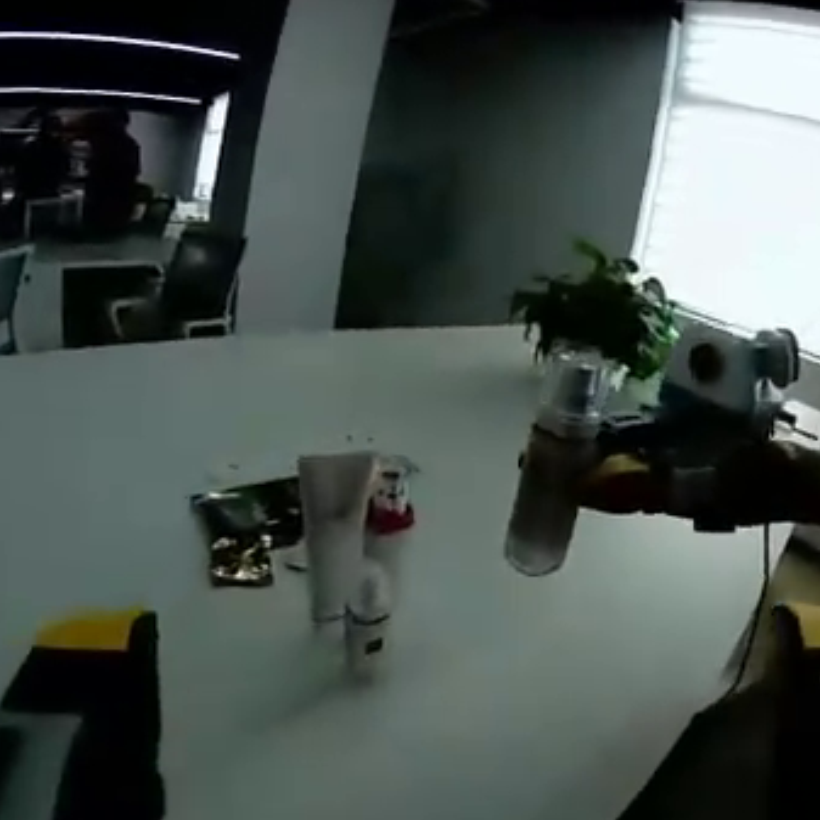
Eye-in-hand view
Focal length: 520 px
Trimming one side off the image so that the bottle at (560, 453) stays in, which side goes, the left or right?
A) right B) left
B
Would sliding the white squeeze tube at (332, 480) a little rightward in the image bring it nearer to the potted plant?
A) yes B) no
A
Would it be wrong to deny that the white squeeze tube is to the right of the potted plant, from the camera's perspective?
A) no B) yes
A
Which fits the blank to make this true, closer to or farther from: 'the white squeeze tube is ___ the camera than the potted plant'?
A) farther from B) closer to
B
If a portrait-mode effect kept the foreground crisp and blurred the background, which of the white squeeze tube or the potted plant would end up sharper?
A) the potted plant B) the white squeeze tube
B
